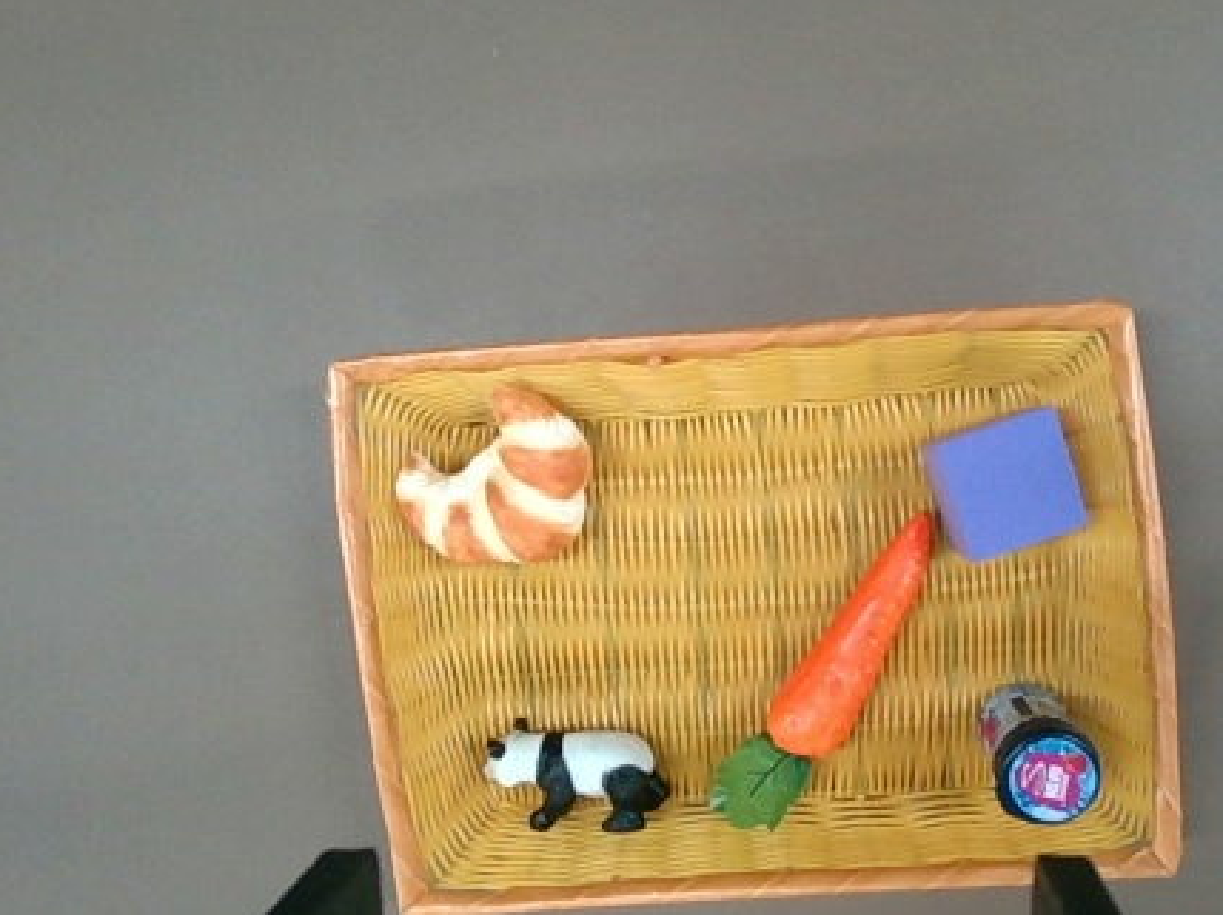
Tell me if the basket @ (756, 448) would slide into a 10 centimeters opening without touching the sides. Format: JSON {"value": false}
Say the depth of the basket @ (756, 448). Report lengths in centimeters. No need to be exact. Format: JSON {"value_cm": 60}
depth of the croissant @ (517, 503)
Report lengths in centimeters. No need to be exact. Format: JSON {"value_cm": 56}
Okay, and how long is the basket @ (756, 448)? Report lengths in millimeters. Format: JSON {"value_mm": 400}
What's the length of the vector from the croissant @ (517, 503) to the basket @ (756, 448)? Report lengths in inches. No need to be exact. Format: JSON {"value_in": 5}
